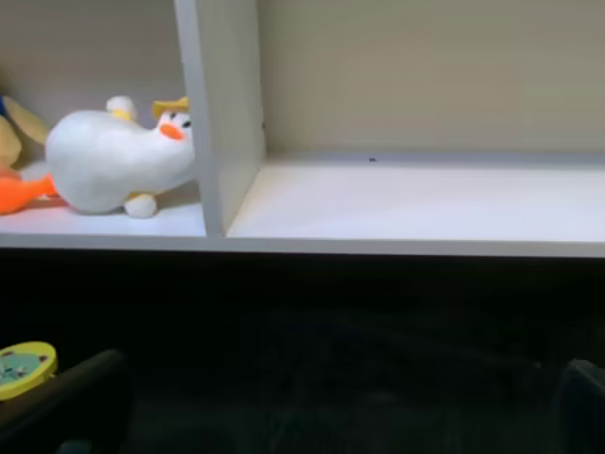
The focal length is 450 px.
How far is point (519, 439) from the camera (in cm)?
26.5
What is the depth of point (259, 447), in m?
0.26
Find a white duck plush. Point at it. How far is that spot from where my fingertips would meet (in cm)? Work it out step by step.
Where the fingertips would meet: pixel (346, 362), depth ≈ 9.9 cm
White duck plush: pixel (119, 161), depth ≈ 30.0 cm
Ahead = object depth - fingertip depth = 30.0 - 9.9 = 20.1 cm
Right of the fingertips ≈ -15.3 cm
Down from the fingertips ≈ -7.3 cm
Straight-line distance = √(ahead² + right² + down²) = √(20.1² + (-15.3)² + (-7.3)²) = 26.3 cm
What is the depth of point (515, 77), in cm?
44.1
